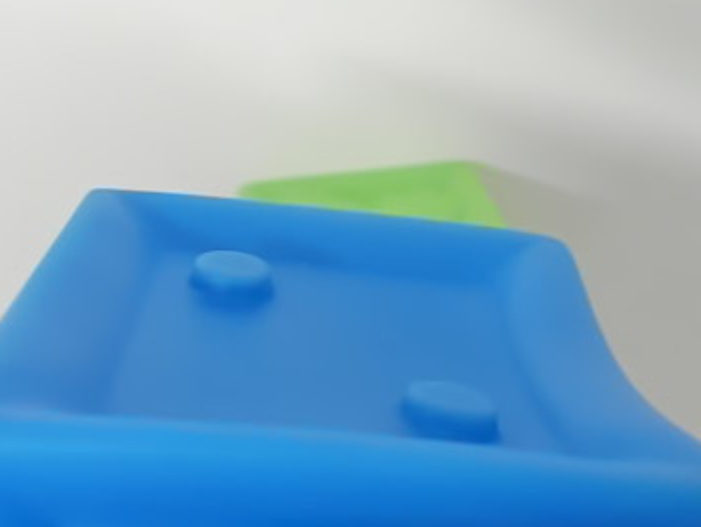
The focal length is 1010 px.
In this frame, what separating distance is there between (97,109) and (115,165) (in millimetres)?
13

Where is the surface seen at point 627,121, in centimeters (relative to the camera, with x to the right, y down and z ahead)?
(6.1, -3.1, 22.2)

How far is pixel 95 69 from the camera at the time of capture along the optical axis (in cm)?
21.6

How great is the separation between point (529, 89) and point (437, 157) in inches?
0.97

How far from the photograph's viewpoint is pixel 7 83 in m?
0.217

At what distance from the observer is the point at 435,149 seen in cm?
22.3

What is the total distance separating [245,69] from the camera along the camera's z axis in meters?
0.217

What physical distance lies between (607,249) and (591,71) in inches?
1.62

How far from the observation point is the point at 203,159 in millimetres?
223

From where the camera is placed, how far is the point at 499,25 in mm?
215

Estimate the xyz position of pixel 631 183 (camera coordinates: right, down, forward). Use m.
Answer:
(0.063, -0.018, 0.227)

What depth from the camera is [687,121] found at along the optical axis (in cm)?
22.2

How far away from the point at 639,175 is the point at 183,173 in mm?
101

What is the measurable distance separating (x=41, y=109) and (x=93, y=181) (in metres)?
0.019

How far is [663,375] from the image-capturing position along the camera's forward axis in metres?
0.242

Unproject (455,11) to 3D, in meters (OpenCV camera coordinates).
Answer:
(0.022, -0.054, 0.214)

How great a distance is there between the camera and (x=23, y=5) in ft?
0.695

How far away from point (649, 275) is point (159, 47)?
0.398ft
